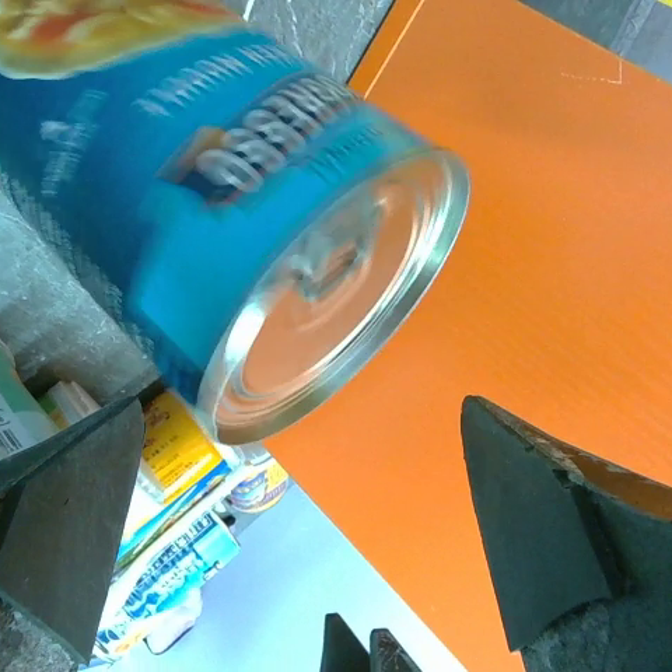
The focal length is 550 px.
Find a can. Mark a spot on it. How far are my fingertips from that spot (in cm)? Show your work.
Where the fingertips would meet: pixel (298, 405), depth: about 14.9 cm
Can: pixel (247, 213), depth: about 8.8 cm
Ahead = object depth - fingertip depth = 8.8 - 14.9 = -6.1 cm
Right of the fingertips: about -0.7 cm
Down from the fingertips: about -3.9 cm
Distance = sqrt(ahead^2 + right^2 + down^2) = sqrt((-6.1)^2 + (-0.7)^2 + (-3.9)^2) = 7.3 cm
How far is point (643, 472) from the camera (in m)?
0.206
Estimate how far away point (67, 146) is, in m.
0.103
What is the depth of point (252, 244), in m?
0.087
